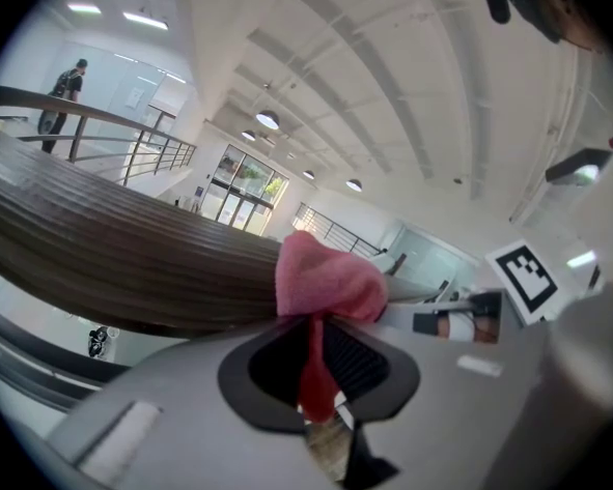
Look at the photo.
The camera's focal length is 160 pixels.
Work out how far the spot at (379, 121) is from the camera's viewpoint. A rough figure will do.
289 centimetres
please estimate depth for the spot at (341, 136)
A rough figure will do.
420 centimetres
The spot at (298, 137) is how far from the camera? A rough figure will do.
533 centimetres
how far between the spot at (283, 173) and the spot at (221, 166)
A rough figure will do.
269 centimetres
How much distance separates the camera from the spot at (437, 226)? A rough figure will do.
381 centimetres
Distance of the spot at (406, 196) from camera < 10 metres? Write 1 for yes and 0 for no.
1
